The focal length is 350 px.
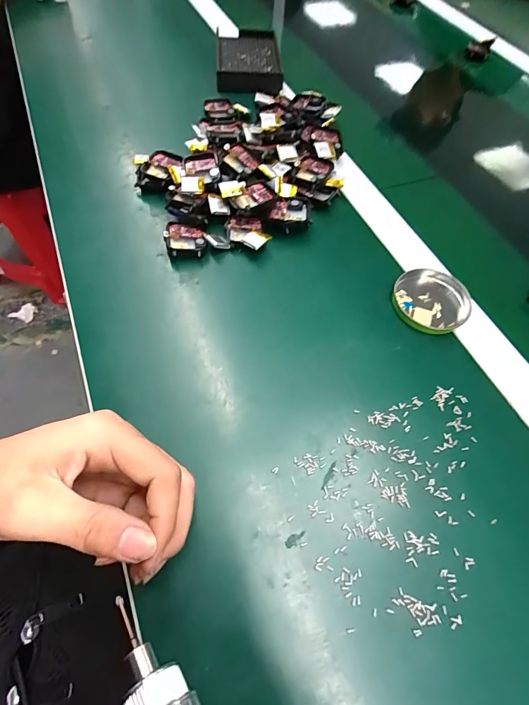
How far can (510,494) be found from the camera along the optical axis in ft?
0.80

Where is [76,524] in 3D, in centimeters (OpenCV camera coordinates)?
(-8.2, 7.5, 15.5)

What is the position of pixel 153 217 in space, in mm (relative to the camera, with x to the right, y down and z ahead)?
(-113, -138, 361)

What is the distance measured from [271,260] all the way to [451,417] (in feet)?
0.69

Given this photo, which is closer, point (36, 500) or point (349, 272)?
point (36, 500)

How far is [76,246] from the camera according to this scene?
33.5cm

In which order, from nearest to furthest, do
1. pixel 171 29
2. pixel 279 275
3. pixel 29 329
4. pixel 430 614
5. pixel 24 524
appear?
1. pixel 24 524
2. pixel 430 614
3. pixel 279 275
4. pixel 171 29
5. pixel 29 329

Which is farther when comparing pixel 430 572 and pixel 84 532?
pixel 430 572

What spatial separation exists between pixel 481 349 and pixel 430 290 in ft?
0.23

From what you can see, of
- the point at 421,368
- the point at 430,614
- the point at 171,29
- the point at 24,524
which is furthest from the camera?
the point at 171,29

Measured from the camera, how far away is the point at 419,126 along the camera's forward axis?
130.6 centimetres

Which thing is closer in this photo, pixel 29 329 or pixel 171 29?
pixel 171 29

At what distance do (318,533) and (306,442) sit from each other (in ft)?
0.19

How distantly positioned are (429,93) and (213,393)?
142.8 cm

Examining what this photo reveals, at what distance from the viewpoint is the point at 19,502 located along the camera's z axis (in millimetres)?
154

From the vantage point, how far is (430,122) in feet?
4.25

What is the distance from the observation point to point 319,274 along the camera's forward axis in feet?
1.11

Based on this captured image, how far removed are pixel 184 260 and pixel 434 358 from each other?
237 millimetres

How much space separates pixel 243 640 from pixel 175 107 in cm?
91.7

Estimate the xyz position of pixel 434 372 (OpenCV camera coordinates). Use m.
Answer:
(0.138, 0.017, 0.287)

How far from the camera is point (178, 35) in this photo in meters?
0.63

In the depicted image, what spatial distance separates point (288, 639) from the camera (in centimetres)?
20.1

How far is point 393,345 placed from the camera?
0.30 metres
